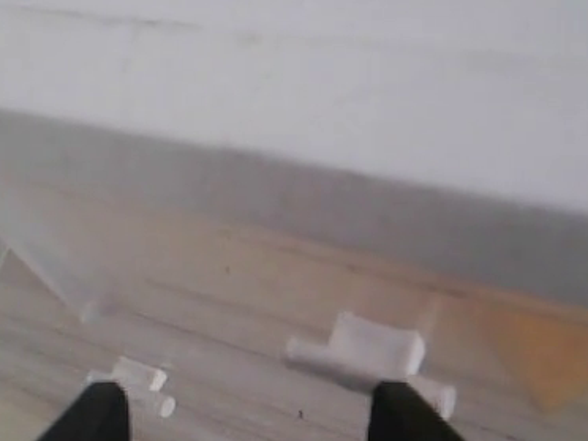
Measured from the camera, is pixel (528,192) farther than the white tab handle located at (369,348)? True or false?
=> False.
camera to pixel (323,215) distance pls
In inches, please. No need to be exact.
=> Approximately 4 in.
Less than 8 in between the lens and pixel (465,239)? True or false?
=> True.
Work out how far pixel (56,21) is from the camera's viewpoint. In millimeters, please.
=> Approximately 119 mm.
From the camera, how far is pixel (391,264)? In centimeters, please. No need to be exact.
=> Roughly 9 cm from the viewpoint.
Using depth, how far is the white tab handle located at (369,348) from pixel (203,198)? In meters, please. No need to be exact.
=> Around 0.05 m.
